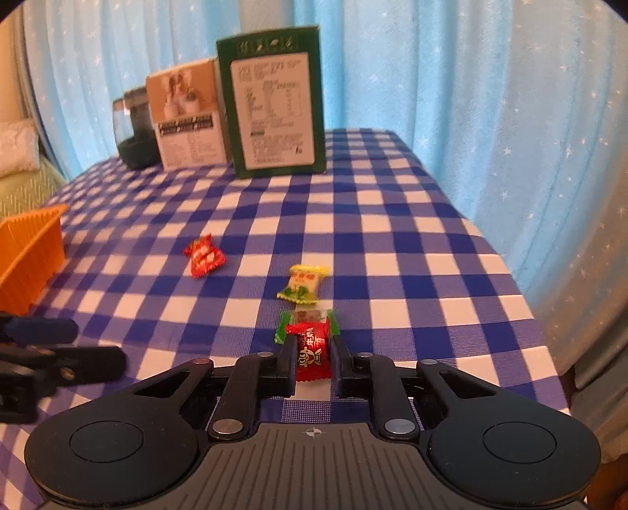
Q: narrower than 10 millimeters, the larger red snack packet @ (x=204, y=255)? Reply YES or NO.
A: NO
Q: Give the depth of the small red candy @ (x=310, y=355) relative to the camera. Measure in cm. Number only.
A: 13.5
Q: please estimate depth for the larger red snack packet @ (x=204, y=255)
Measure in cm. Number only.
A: 25.5
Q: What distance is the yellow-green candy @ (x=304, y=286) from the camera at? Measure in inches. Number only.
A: 8.8
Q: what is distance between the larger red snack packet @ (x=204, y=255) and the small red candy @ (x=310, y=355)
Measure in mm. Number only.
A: 164
